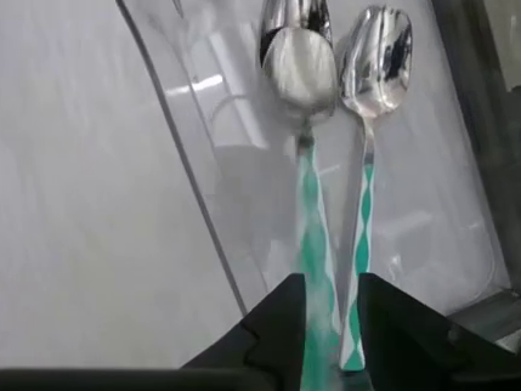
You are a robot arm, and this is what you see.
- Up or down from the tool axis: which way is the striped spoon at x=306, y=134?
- up
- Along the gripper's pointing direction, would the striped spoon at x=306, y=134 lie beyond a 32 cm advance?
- no
